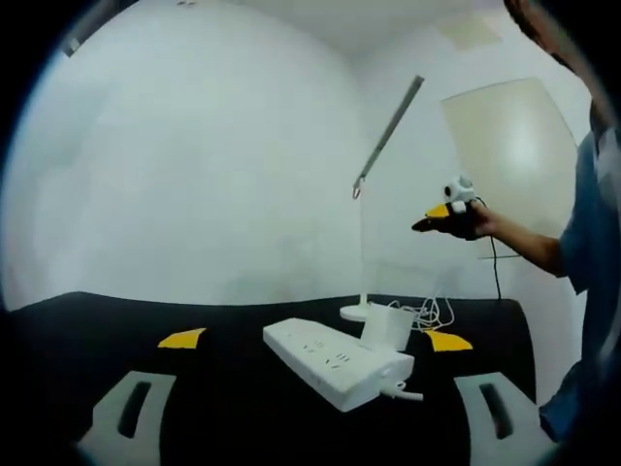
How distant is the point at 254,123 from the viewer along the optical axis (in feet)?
2.181

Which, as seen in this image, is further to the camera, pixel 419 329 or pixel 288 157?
pixel 288 157

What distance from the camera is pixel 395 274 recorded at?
0.886m

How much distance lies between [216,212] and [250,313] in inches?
12.50

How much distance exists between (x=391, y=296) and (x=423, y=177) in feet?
1.778

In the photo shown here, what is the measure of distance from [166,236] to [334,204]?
64.9 cm

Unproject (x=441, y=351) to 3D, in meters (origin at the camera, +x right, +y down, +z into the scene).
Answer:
(0.060, 0.053, 0.074)

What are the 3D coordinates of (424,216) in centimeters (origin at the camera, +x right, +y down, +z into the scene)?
(45.5, -9.7, 77.5)

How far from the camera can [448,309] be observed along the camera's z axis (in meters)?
0.474

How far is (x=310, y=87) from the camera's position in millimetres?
854

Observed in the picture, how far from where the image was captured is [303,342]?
9.25 inches

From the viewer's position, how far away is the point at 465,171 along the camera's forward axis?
1.992 ft

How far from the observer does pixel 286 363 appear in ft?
0.729

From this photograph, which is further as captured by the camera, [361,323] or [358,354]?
[361,323]

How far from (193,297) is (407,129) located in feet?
3.674

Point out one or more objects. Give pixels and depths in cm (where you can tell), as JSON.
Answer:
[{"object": "white plug block", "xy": [388, 325], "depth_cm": 21.1}, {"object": "white power strip", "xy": [340, 364], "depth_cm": 17.4}, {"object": "white desk lamp", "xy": [357, 313], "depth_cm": 48.6}, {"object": "coiled white cable", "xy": [430, 313]}, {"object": "black table", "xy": [87, 331]}]

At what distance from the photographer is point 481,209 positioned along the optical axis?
335mm

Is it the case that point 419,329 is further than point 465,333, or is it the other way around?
point 419,329
